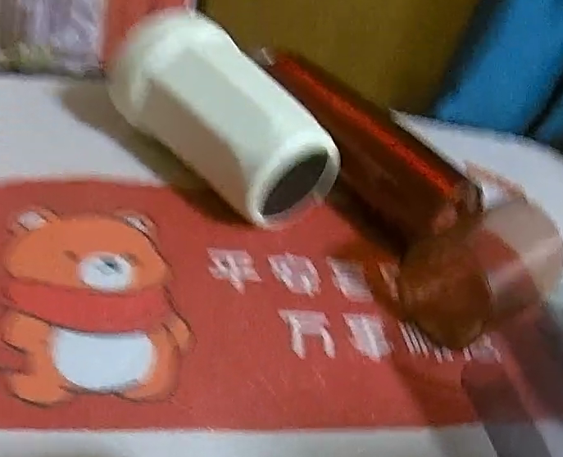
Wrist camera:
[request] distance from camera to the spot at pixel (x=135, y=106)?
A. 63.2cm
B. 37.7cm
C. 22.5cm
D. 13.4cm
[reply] B
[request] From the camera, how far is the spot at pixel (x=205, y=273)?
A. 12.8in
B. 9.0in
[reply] A
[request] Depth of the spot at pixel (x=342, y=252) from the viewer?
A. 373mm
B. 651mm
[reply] A
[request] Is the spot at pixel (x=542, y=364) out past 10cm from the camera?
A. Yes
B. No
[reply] A
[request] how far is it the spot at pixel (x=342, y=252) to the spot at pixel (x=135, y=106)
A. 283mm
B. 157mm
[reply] B
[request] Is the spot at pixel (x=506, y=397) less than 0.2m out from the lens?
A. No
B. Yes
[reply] A
